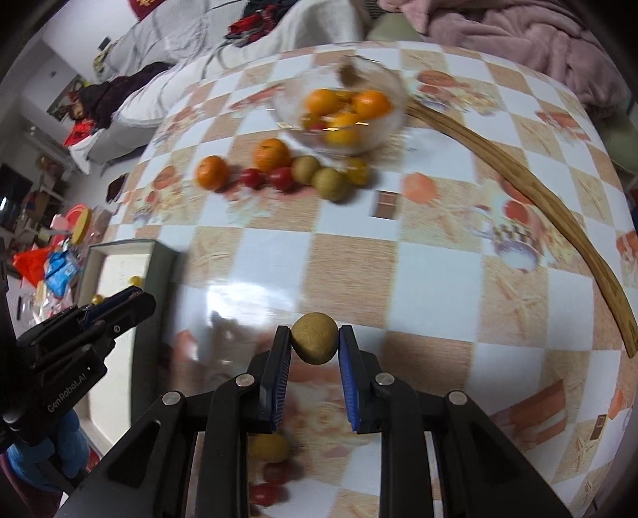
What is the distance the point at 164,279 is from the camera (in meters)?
0.217

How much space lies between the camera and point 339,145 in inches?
7.00

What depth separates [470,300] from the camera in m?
0.142

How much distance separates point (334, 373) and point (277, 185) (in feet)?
0.510

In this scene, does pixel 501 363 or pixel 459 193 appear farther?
pixel 459 193

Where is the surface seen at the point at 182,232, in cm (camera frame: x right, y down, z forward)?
(-14.4, -4.4, 23.9)

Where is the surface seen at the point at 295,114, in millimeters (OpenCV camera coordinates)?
(-18, -160, 212)

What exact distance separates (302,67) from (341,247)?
301 millimetres

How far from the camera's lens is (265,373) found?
0.261 ft

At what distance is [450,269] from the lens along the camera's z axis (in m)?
0.153

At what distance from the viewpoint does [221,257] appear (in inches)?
8.32

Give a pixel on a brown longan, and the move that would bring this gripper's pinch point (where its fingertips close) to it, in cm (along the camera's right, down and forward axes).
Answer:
[314, 339], offset (-0.1, -0.6, -2.0)

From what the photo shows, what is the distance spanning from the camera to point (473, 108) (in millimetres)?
180

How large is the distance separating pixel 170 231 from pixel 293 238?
0.159 m

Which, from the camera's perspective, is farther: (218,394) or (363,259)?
(363,259)

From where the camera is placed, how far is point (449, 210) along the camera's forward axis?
164 millimetres

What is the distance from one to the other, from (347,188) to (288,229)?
0.058 meters

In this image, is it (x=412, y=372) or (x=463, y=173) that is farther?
(x=463, y=173)
